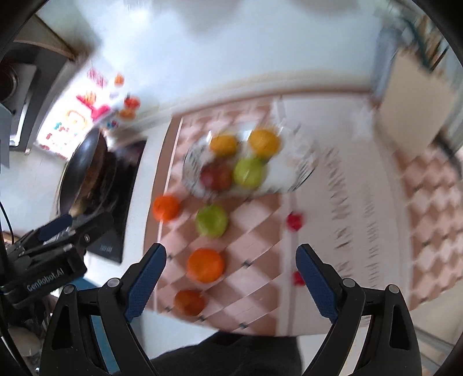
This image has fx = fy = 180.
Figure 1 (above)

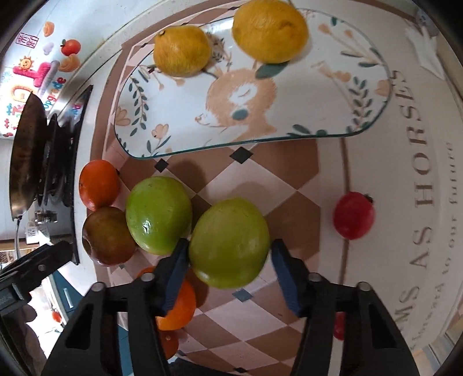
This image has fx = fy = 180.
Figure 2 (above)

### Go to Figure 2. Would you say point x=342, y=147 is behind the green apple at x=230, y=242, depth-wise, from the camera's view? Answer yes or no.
Yes.

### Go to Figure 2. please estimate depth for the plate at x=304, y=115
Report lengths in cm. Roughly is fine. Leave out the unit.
11

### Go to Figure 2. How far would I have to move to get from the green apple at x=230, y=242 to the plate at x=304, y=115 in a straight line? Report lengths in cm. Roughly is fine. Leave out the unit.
10

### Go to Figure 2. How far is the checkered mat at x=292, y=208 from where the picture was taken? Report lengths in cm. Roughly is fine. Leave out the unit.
13

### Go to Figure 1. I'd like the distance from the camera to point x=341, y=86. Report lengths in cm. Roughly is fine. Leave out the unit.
36

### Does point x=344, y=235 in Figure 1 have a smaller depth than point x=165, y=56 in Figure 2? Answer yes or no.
No.

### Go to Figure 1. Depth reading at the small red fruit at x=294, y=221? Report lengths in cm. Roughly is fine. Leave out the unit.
28

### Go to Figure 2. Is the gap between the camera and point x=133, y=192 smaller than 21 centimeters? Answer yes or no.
Yes.

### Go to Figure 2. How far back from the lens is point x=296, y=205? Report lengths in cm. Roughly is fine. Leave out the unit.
13

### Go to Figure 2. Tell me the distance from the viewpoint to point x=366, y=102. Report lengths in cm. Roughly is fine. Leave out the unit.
9

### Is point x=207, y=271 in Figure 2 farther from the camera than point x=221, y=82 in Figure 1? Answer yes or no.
No.

